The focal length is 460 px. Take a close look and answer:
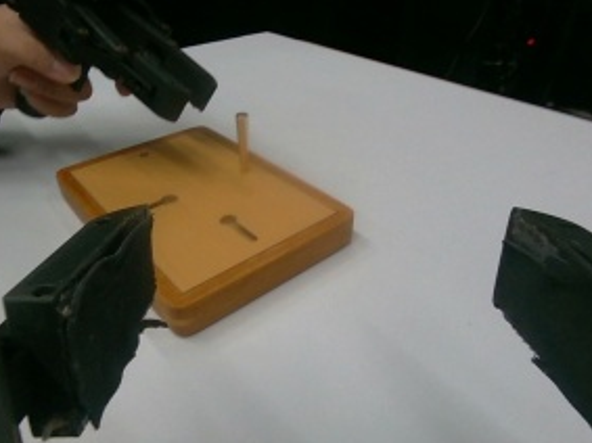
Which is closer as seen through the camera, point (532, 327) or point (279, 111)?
point (532, 327)

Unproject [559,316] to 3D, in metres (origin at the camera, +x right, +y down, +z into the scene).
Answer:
(0.046, 0.017, 0.081)

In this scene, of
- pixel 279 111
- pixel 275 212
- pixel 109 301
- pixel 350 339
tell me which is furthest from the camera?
pixel 279 111

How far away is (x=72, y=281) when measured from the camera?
0.07m

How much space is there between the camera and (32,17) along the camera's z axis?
260mm

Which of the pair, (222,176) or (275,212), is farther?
(222,176)

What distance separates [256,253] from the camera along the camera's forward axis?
0.24m

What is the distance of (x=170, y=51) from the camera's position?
0.30 m

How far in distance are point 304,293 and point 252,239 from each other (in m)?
0.04

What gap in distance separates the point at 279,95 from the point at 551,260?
0.44 metres

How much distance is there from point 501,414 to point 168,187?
21.9 centimetres

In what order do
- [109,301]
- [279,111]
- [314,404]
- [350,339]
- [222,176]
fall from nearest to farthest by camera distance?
[109,301] < [314,404] < [350,339] < [222,176] < [279,111]

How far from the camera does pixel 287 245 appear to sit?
0.793ft

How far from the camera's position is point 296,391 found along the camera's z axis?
0.637 ft

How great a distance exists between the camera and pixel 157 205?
272 mm

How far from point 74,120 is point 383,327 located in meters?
0.36

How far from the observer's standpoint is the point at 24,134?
403 mm

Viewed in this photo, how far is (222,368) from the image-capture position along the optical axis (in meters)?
0.20

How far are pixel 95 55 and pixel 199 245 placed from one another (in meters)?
0.13

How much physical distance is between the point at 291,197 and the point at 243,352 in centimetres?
10.4

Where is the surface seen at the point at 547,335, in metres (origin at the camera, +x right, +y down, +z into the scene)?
(0.046, 0.021, 0.085)

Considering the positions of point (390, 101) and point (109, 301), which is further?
point (390, 101)

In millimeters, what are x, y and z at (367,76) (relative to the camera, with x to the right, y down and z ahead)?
(86, -176, 550)
